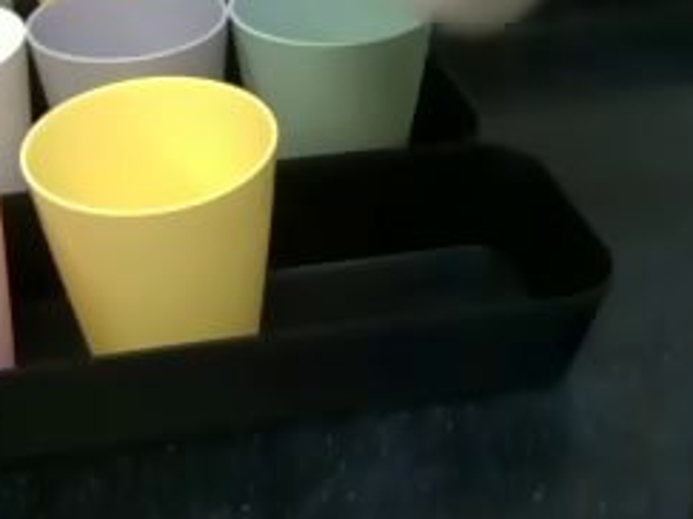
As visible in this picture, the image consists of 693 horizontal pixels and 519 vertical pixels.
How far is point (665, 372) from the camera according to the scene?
0.32 m

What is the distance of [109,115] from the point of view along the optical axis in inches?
11.50

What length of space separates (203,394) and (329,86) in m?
0.12

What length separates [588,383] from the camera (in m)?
0.32

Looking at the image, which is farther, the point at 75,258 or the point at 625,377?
the point at 625,377

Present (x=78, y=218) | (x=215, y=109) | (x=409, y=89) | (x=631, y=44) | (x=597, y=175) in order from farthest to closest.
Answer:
(x=631, y=44) > (x=597, y=175) > (x=409, y=89) > (x=215, y=109) > (x=78, y=218)

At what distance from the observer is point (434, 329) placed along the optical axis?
0.28m

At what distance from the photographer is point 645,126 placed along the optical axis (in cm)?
45.0

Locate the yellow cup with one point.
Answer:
[149, 201]

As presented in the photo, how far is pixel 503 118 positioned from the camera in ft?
1.49

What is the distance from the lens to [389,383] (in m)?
0.29

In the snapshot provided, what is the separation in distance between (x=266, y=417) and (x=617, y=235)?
0.557 feet

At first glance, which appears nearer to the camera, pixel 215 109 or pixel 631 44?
pixel 215 109

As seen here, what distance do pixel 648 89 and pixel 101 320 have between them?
32.1 cm

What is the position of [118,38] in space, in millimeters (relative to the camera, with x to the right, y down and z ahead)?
(-95, -91, 367)

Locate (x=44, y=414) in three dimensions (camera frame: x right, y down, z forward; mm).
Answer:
(-89, 46, 267)

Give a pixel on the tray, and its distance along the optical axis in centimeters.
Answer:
[460,269], 35.8 centimeters

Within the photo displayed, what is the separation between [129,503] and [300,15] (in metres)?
0.21

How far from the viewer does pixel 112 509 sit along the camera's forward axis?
0.887 feet
